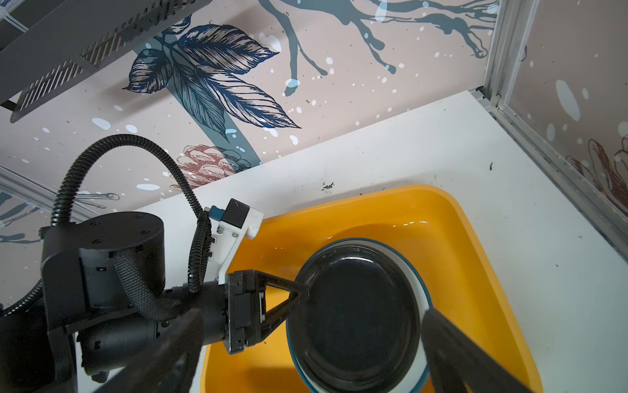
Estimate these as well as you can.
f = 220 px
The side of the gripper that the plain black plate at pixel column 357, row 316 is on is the right.
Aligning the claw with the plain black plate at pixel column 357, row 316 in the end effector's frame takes 5.3 cm right and 15.5 cm down.
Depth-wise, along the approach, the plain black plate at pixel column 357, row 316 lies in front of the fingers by 11.5 cm.
